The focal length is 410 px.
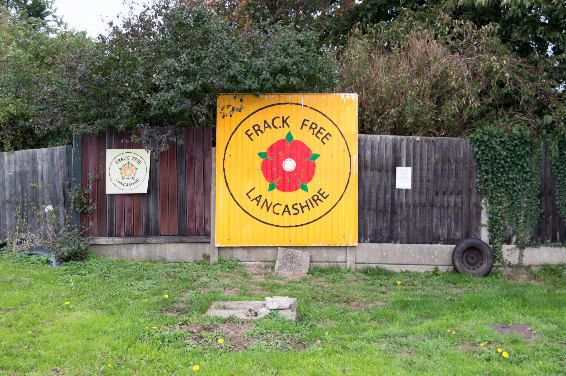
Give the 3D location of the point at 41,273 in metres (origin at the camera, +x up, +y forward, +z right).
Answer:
(-1.36, 6.59, -3.84)

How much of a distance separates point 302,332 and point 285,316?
0.34m

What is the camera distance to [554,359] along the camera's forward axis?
384cm

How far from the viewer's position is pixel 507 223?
7.52 metres

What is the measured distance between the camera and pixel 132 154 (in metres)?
7.75

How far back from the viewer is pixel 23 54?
9.62m

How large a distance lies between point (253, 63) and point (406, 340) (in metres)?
4.88

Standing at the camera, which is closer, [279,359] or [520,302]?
[279,359]

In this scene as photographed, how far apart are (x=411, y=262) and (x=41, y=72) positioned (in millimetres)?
9242

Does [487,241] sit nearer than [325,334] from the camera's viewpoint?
No

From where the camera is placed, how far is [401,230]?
768 centimetres

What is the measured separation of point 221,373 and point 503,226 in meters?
6.05

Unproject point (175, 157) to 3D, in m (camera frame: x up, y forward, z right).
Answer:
(0.57, 7.79, -2.02)

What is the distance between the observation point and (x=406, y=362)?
12.5 feet

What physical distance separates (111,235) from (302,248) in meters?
3.57

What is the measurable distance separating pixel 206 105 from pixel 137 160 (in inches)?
64.9

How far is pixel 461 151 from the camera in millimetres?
7695

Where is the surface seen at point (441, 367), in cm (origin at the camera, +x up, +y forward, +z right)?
(-160, 370, 141)

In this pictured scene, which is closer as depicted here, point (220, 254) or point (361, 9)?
point (220, 254)

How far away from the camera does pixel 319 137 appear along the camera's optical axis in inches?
302

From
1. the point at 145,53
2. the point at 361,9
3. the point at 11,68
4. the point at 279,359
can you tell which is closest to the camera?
the point at 279,359

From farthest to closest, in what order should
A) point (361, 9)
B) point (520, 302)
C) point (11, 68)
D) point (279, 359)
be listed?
1. point (361, 9)
2. point (11, 68)
3. point (520, 302)
4. point (279, 359)

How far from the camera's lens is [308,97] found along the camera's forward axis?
764cm
